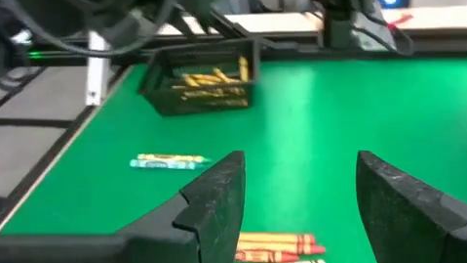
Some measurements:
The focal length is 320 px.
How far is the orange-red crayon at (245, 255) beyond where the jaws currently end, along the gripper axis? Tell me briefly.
Estimated 119 mm.
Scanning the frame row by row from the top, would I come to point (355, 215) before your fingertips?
No.
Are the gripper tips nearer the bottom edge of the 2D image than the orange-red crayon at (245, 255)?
No.
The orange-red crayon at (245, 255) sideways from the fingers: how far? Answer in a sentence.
I'd say 38 mm left.
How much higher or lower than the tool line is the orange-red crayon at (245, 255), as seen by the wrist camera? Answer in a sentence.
Shift 155 mm down to line up.
